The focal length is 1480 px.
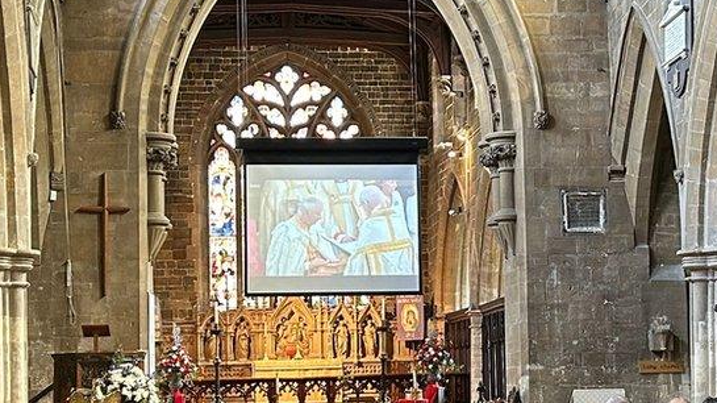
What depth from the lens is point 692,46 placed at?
1561 cm

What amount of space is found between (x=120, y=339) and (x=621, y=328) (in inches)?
239

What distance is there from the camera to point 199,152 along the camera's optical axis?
3107 cm

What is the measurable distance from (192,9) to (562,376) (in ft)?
20.9

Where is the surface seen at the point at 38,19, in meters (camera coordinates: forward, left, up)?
(16.12, 3.44, 1.96)

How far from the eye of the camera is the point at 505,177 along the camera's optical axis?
18650 mm

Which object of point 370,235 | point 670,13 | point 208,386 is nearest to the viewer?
point 670,13

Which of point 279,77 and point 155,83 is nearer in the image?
point 155,83

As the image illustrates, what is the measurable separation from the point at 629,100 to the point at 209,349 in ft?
45.3

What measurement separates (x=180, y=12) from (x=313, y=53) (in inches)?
547

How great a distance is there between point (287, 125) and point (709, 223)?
17204 millimetres

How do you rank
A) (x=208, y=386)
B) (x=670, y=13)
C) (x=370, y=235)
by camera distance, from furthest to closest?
(x=208, y=386)
(x=370, y=235)
(x=670, y=13)

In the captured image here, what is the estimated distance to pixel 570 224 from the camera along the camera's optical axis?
1813 centimetres

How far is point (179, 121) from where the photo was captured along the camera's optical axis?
1229 inches

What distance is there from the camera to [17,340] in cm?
1484

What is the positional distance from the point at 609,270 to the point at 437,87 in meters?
13.1

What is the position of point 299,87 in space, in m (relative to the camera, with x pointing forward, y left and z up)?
(32.33, 1.29, 2.48)

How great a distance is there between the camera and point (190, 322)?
30360mm

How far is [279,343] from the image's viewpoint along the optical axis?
2956 centimetres

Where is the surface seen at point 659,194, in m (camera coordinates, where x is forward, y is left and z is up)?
(18.34, -3.77, 0.09)

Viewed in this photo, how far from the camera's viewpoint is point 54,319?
17.5 metres

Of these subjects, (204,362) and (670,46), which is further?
(204,362)

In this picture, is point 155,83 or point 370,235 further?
point 370,235
